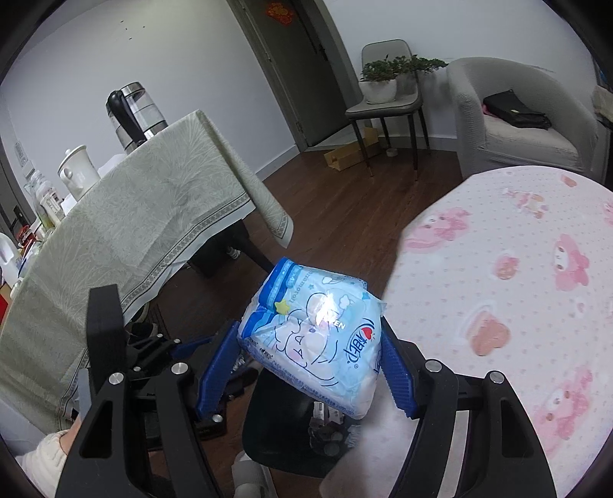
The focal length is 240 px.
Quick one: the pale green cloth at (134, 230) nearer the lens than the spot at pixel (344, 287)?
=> nope
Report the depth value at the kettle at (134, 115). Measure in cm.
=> 39.9 centimeters
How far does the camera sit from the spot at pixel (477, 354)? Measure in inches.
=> 4.2 inches
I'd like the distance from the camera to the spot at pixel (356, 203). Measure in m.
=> 1.195 meters
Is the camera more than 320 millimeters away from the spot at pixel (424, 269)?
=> nope
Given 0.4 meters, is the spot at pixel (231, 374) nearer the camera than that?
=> yep
